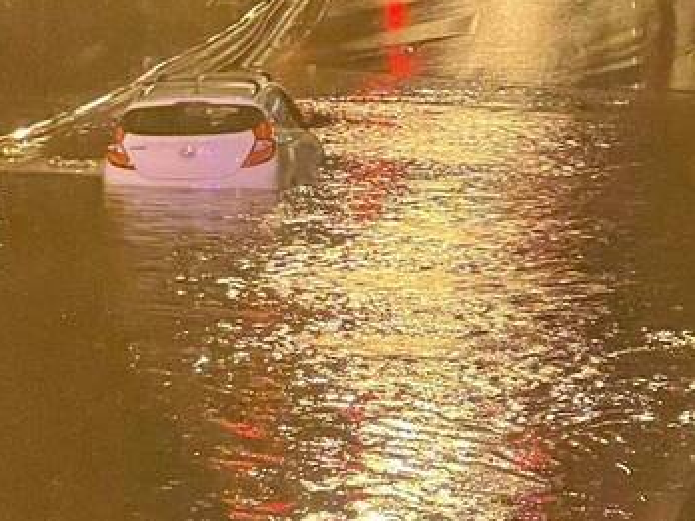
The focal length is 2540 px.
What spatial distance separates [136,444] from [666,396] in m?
3.43

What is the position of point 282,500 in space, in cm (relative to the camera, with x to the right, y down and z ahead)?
(-27, 101, 1070)

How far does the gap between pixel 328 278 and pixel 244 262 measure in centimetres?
112

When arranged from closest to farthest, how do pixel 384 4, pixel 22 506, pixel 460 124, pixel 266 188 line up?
pixel 22 506 < pixel 266 188 < pixel 460 124 < pixel 384 4

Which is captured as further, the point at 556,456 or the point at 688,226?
the point at 688,226

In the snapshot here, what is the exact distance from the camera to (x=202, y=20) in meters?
51.6

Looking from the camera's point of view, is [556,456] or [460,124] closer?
[556,456]

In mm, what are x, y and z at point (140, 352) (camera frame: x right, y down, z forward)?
(-1224, 544, 15006)

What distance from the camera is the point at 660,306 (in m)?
17.9

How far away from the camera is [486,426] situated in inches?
500

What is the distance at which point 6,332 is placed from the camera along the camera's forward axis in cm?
1568

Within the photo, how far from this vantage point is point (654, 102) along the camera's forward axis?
39509mm

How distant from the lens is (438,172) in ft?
93.2

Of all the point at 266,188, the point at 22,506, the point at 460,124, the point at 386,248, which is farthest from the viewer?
the point at 460,124

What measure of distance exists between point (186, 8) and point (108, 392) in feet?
138

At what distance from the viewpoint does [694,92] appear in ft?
133

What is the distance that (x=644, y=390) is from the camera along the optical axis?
14198 millimetres

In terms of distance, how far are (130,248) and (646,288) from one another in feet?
14.4

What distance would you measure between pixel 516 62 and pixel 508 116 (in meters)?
6.87

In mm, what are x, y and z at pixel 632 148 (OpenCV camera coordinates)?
(3631, -1428, 32461)

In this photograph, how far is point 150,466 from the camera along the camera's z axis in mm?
11401

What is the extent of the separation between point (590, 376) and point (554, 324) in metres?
2.19

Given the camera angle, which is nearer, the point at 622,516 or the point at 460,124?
the point at 622,516
